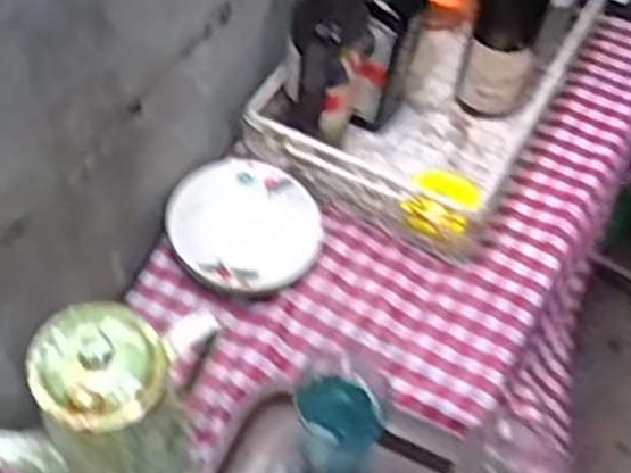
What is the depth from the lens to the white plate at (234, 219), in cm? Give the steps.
Opposite edges: (164, 228), (323, 228)
Actual span across the view ~ 15.7 cm
Span in the image = 323 - 164 = 159 px
Focal length ~ 880 px
Distance from the camera = focal length * actual span / span in the image = 880 * 15.7 / 159 = 86.9 cm
